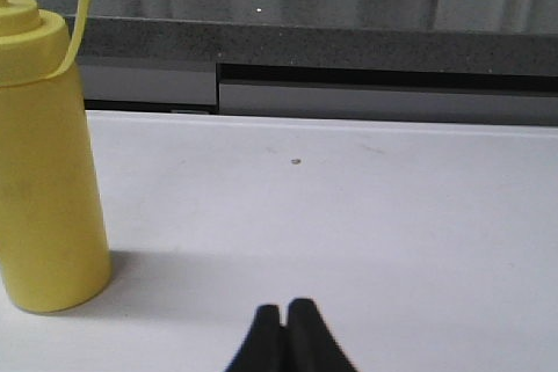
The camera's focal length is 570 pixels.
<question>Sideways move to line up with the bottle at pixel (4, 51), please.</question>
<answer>129 millimetres left.</answer>
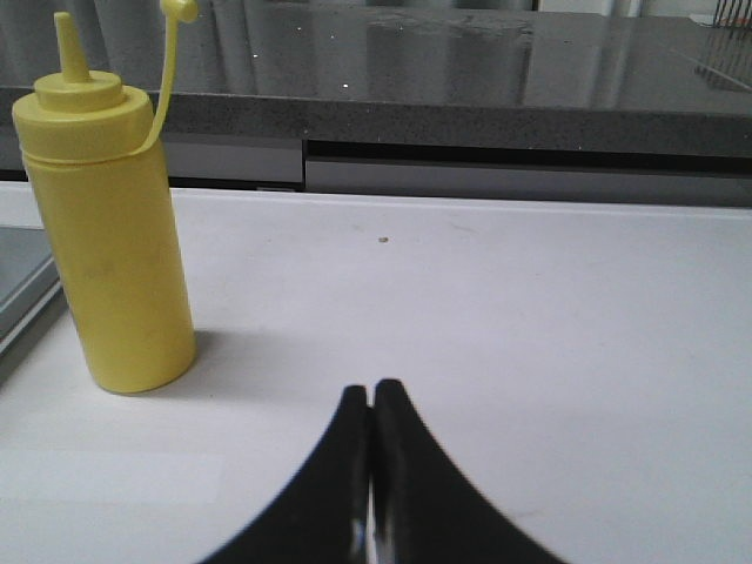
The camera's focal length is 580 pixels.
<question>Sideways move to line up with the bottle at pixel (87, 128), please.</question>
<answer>128 millimetres left.</answer>
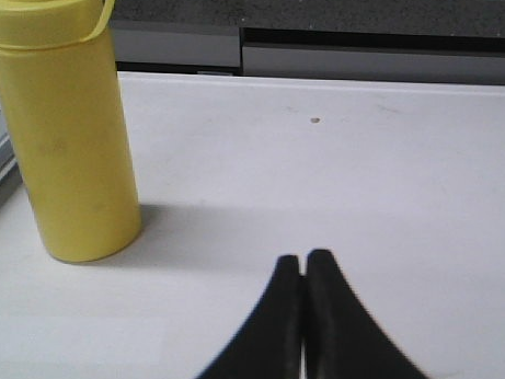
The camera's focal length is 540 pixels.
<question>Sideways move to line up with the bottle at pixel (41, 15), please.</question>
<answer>128 millimetres left.</answer>
